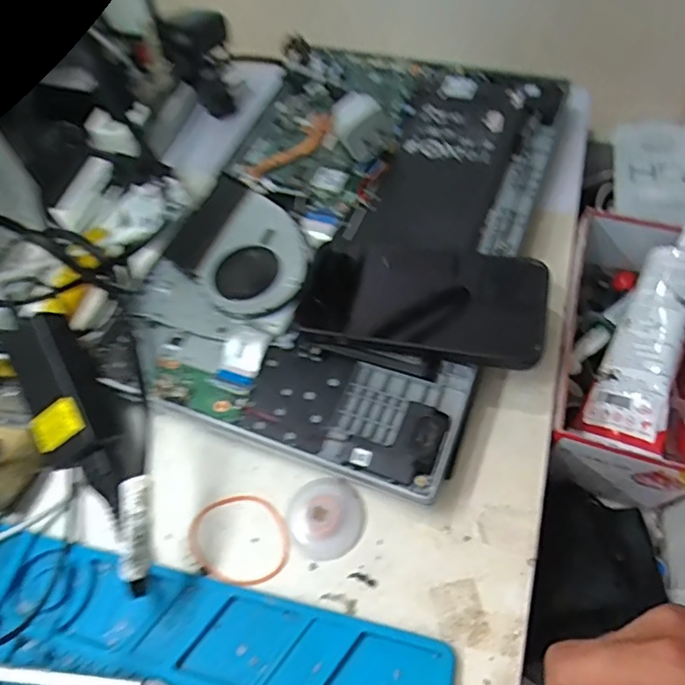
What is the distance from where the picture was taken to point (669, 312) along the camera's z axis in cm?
36.4

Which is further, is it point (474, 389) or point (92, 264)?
point (92, 264)

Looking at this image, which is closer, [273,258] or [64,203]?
[273,258]

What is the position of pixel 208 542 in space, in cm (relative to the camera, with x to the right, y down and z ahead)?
(-7.7, 11.4, 33.2)

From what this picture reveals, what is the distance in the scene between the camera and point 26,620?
0.315m

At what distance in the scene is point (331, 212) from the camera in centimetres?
42.4

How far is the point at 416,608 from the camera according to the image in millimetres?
298

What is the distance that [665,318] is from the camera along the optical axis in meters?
0.363

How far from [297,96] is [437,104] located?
12.4cm

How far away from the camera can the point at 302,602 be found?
30.5 cm

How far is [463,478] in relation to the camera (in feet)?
1.085

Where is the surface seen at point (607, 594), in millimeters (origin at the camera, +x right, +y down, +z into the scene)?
(149, 142, 326)

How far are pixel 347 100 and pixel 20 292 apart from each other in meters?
0.263

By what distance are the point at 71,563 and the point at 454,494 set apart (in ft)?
0.721

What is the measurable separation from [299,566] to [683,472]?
0.724 feet

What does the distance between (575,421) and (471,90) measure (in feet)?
0.925

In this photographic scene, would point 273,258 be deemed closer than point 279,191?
Yes

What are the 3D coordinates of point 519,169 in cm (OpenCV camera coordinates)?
(12.9, -12.6, 42.4)

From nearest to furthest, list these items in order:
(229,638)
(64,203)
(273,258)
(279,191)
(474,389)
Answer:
(229,638) < (474,389) < (273,258) < (279,191) < (64,203)

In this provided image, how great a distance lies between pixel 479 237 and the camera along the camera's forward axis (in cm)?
39.3

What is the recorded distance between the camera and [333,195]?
436mm

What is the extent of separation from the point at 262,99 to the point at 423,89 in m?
0.148

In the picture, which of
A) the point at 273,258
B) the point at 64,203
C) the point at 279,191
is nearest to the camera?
the point at 273,258
